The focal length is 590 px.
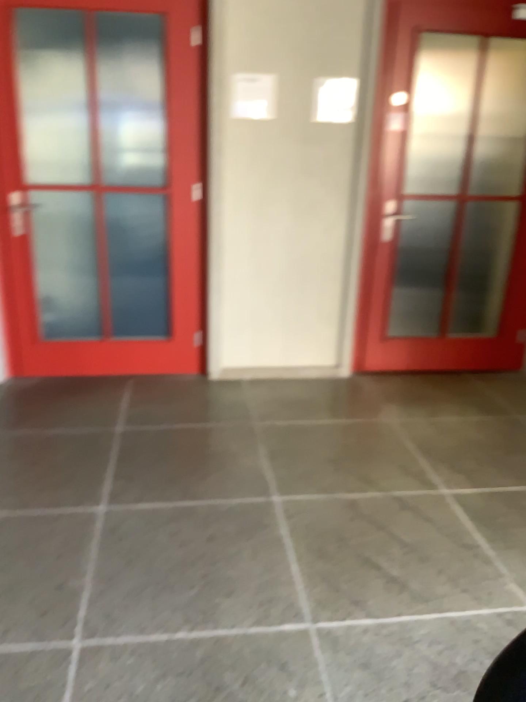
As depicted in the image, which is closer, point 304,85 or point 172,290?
point 304,85

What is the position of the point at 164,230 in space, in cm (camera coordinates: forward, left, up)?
(339, 57, 68)

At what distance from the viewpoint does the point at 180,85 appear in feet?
10.3

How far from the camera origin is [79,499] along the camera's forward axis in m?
2.39

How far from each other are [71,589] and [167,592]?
0.31 meters

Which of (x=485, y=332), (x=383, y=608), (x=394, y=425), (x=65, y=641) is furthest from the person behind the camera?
(x=485, y=332)

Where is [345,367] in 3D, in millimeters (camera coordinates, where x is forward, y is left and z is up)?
(3775, -516, -118)

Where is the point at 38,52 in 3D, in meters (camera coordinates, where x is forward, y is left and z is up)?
(3.75, 1.43, 1.88)

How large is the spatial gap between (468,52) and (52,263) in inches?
117

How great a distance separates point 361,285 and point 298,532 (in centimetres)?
184

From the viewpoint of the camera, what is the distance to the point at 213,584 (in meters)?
1.96

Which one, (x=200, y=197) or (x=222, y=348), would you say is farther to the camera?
(x=222, y=348)

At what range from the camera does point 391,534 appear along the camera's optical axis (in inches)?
88.6

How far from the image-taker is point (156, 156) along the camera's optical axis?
329 centimetres

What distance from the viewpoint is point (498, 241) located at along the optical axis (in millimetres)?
4051

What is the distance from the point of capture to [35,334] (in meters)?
3.51

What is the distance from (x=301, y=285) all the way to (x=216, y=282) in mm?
509

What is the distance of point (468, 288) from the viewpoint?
4.15 m

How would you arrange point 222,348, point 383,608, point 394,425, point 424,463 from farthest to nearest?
point 222,348
point 394,425
point 424,463
point 383,608

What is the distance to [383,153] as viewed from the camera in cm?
342

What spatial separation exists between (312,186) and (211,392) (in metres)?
1.31

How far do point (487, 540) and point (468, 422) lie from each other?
1.06m

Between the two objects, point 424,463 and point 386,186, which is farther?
point 386,186
